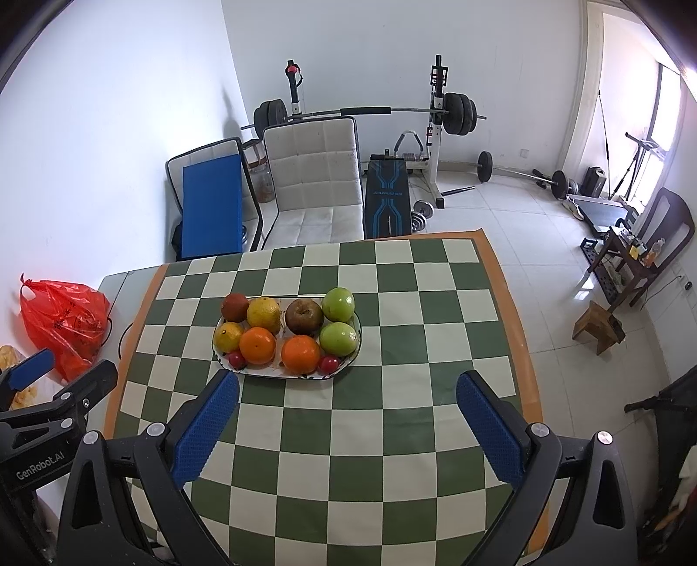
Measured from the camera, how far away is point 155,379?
43.8 centimetres

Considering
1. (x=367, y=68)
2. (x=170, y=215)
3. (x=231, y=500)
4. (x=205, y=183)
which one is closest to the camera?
(x=231, y=500)

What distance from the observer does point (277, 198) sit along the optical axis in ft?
3.826

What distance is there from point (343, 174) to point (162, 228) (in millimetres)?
866

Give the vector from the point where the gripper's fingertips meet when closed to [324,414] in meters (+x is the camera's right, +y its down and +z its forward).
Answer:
(-0.035, 0.149, 0.263)

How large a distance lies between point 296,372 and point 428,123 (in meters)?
1.956

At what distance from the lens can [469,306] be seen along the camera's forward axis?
0.481 metres

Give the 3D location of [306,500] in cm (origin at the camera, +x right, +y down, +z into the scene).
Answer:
(-5.7, 30.2, 31.0)

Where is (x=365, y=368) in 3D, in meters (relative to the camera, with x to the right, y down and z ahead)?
(0.032, 0.121, 0.432)

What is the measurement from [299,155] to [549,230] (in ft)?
6.285

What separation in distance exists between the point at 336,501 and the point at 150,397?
413 mm

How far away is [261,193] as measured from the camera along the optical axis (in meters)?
2.035

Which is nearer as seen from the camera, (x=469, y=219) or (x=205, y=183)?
(x=205, y=183)

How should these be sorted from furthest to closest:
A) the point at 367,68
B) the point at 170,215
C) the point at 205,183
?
the point at 367,68, the point at 170,215, the point at 205,183

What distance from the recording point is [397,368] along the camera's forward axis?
0.426 metres

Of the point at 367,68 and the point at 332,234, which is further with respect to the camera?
the point at 367,68

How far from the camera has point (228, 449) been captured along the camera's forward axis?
360 millimetres

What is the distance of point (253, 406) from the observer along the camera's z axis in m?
0.405

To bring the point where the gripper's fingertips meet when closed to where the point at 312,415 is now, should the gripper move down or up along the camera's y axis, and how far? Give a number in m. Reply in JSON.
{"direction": "down", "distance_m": 0.152}

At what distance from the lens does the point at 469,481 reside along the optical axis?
300 mm

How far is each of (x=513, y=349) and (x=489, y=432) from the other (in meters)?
0.434

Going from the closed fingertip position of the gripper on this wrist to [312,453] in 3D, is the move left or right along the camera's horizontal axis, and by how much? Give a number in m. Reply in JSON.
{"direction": "left", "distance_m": 0.052}

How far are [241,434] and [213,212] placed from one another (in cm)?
93.1

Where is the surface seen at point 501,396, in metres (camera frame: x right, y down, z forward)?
(0.261, 0.169, 0.372)

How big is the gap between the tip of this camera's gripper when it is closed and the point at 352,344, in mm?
281

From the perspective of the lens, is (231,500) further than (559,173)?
No

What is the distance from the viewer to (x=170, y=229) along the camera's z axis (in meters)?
1.065
